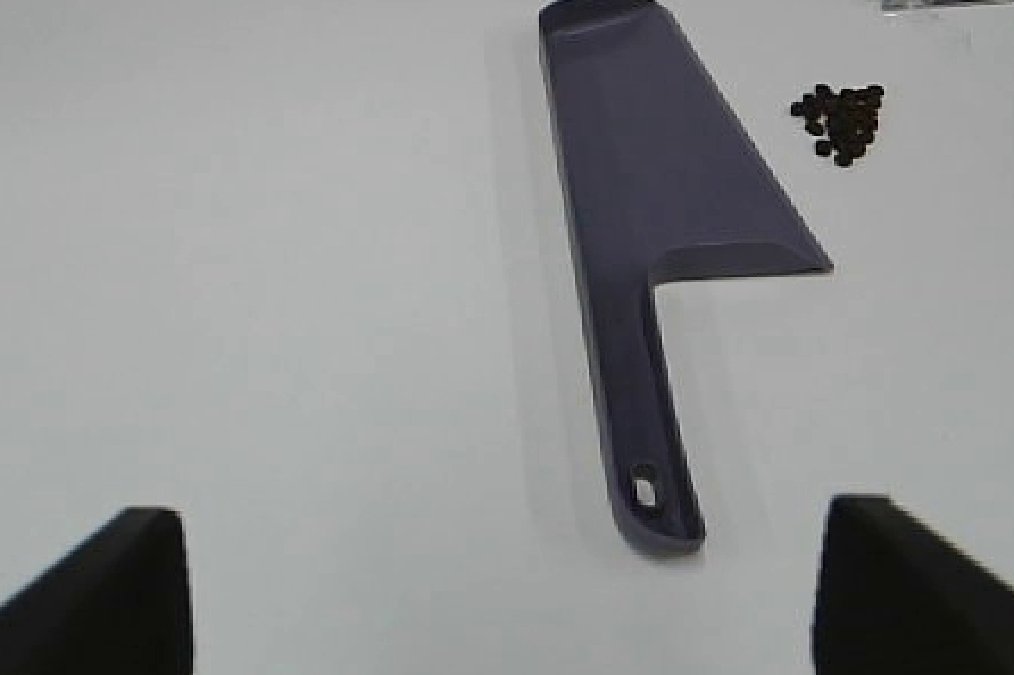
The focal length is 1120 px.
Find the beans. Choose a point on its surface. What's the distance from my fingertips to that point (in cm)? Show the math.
Where the fingertips would meet: pixel (497, 582), depth ≈ 12.1 cm
Beans: pixel (840, 119), depth ≈ 56.8 cm
Ahead = object depth − fingertip depth = 56.8 − 12.1 = 44.7 cm
Right of the fingertips ≈ 17.2 cm
Down from the fingertips ≈ -11.6 cm
Distance = √(ahead² + right² + down²) = √(44.7² + 17.2² + (-11.6)²) = 49.3 cm
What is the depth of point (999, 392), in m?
0.457
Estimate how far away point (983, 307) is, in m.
0.487
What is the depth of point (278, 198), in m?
0.530
